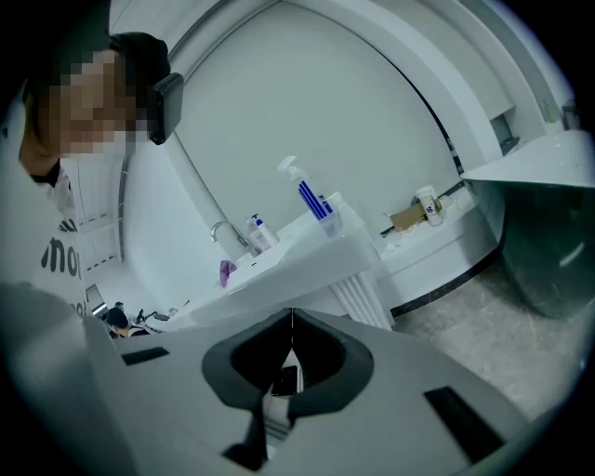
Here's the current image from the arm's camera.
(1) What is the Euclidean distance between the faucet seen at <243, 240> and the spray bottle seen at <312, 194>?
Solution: 45.2cm
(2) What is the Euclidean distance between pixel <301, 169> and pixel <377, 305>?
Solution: 41.5cm
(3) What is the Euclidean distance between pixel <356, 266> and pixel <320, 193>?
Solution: 33.8cm
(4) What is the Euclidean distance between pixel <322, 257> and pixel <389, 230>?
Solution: 80.9cm
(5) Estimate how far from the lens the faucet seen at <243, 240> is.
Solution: 69.9cm
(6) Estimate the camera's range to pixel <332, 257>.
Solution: 14.3cm
